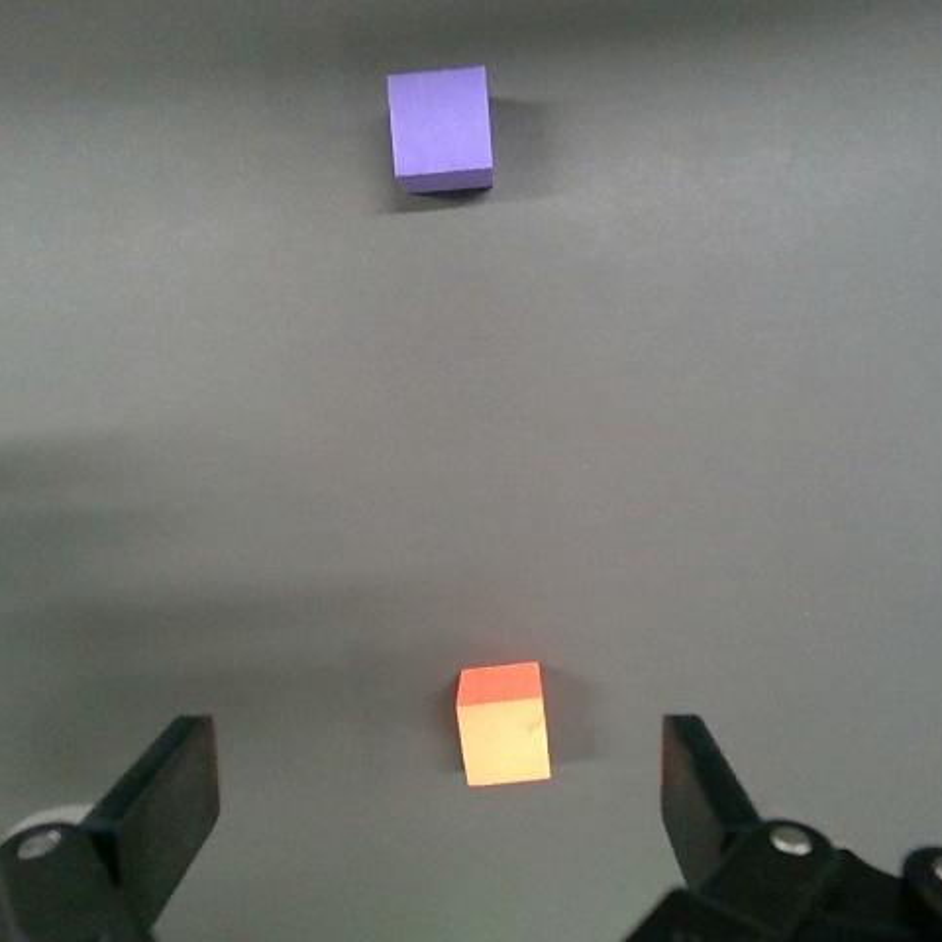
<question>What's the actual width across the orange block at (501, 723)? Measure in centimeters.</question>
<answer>6.3 centimeters</answer>
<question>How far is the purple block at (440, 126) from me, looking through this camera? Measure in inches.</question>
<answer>18.5 inches</answer>
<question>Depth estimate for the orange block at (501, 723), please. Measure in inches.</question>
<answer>21.2 inches</answer>
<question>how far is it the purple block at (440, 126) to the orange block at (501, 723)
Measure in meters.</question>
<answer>0.402 meters</answer>
